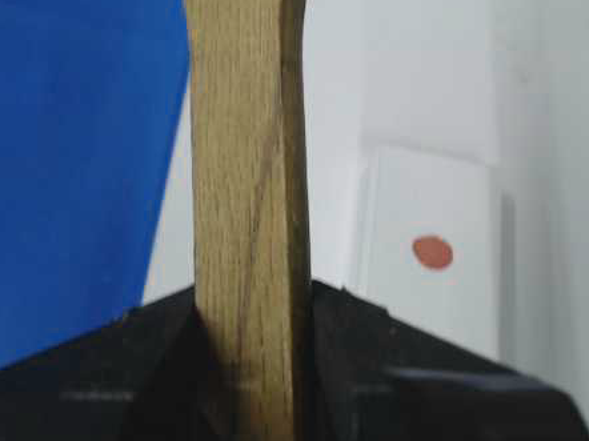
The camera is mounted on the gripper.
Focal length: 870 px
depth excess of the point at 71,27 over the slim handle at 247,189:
0.275 m.
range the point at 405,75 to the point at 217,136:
0.300 m.
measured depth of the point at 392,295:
0.350 m.
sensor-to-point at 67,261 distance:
0.349 m.
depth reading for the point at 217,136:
0.137 m.
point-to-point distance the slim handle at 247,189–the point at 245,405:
0.033 m.
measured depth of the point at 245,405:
0.129 m.
